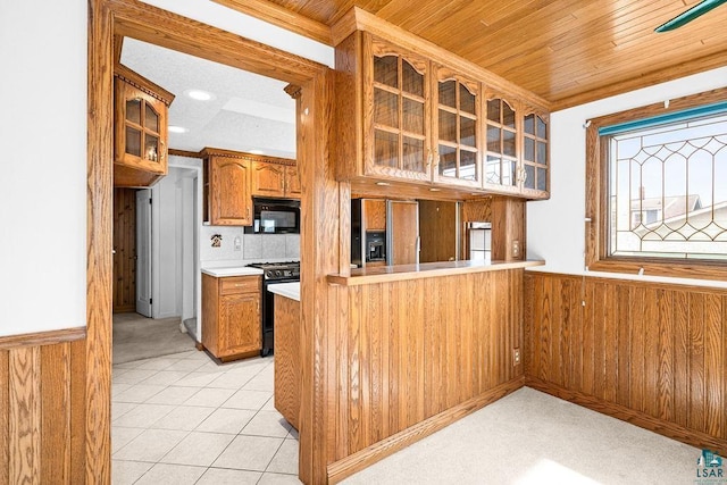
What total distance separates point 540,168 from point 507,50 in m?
1.15

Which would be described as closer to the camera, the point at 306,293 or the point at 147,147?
the point at 306,293

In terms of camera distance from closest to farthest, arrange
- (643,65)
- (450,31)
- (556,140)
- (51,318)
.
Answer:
(51,318)
(450,31)
(643,65)
(556,140)

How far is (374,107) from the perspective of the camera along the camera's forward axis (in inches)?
72.3

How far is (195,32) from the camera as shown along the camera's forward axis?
1534mm

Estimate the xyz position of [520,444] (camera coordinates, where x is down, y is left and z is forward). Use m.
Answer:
(1.28, -0.99, 2.29)

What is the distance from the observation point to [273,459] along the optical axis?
2.17m

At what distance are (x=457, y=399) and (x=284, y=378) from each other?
1250 millimetres

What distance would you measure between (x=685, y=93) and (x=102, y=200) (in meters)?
3.30

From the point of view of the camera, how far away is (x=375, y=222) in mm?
5305

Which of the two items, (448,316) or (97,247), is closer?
(97,247)

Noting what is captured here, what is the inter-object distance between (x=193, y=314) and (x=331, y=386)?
13.1 ft

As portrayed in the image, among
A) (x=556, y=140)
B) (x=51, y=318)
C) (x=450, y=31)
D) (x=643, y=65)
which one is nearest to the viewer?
(x=51, y=318)

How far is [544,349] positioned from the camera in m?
3.07

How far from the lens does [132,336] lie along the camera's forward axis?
4.86 meters

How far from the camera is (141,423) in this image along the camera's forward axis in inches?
102

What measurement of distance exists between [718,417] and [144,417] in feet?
12.5

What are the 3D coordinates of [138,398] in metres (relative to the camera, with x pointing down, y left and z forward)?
(1.28, 1.86, 2.99)

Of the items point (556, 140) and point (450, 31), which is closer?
point (450, 31)

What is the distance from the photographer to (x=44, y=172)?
127cm

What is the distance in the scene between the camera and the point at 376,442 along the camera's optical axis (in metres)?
2.14

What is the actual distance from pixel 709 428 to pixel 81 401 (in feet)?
11.0

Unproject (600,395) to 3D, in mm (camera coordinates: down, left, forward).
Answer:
(1152, -1780, 2723)
